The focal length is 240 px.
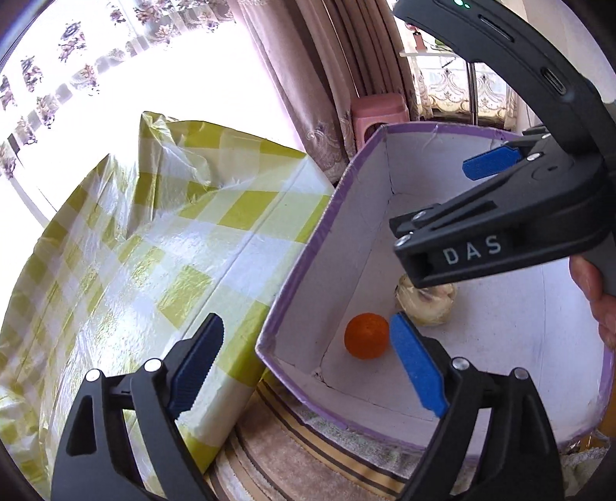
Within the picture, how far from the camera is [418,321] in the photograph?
0.197 metres

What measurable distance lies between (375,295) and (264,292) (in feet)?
0.454

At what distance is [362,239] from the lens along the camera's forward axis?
10.53 inches

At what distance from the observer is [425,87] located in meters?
1.186

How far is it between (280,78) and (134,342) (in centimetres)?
101.3

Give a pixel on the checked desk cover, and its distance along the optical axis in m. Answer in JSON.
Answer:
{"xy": [154, 239], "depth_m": 0.300}

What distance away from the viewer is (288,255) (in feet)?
0.609

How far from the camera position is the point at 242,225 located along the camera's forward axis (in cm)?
23.4

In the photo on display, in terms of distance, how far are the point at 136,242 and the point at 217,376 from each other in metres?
0.309

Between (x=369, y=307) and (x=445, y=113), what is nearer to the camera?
(x=369, y=307)

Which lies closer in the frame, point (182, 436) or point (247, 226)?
point (182, 436)

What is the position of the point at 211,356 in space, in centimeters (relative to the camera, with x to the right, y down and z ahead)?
(-4.3, 4.7, 9.2)

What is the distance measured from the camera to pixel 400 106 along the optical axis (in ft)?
2.947

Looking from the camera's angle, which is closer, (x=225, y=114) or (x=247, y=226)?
(x=247, y=226)

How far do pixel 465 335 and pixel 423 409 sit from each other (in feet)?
0.274

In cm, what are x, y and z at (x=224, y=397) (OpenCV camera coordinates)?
(-5.5, 9.7, 12.9)

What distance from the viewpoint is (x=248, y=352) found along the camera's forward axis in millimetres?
146

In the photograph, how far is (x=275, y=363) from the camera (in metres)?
0.127
